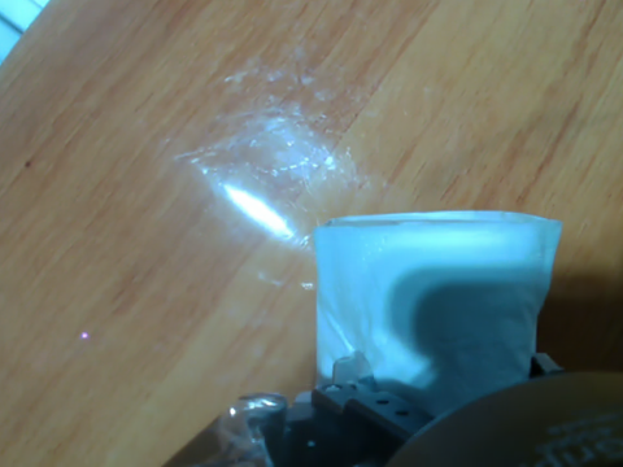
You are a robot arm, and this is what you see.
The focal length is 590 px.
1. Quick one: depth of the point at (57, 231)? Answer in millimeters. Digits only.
311
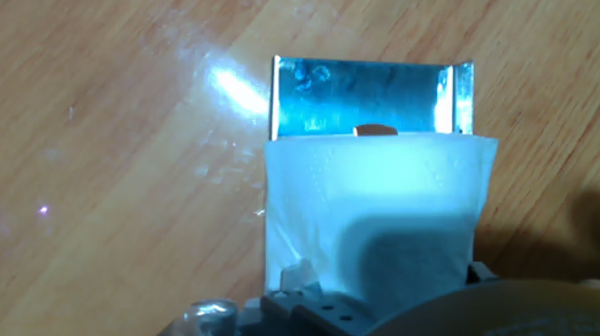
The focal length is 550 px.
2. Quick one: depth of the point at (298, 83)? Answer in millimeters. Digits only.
288
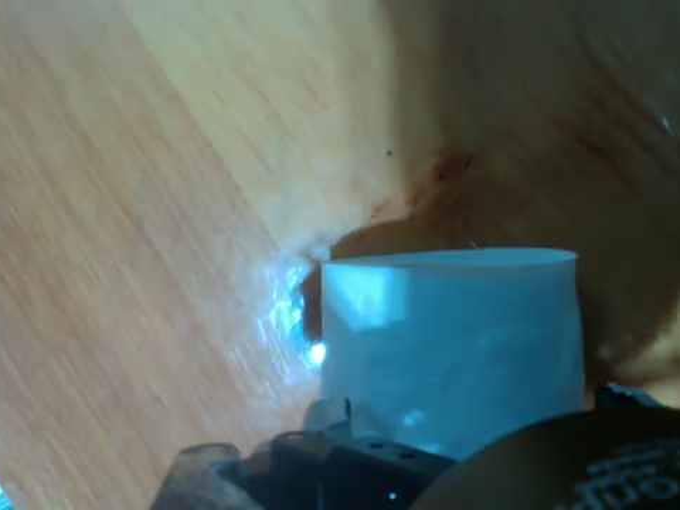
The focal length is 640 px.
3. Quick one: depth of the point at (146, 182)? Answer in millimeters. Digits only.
282
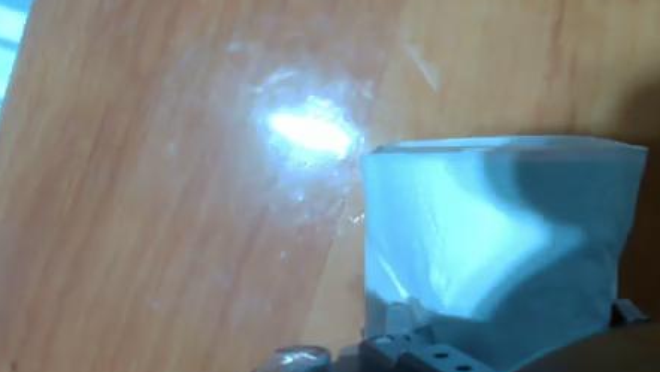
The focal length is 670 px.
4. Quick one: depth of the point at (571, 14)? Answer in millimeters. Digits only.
298
